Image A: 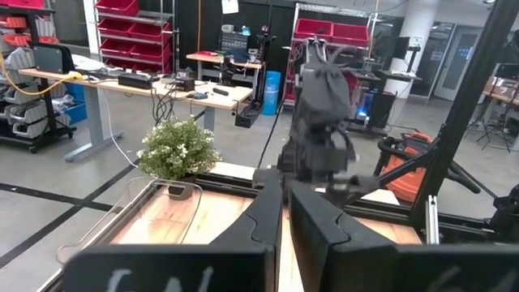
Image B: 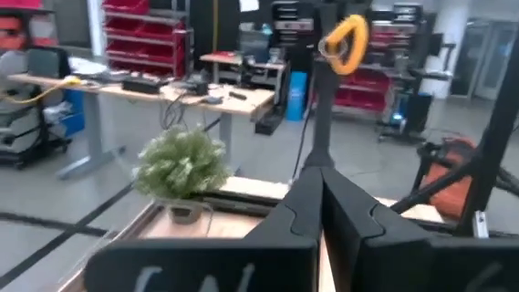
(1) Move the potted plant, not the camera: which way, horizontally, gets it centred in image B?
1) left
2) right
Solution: 2
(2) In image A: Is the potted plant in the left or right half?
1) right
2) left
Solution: 2
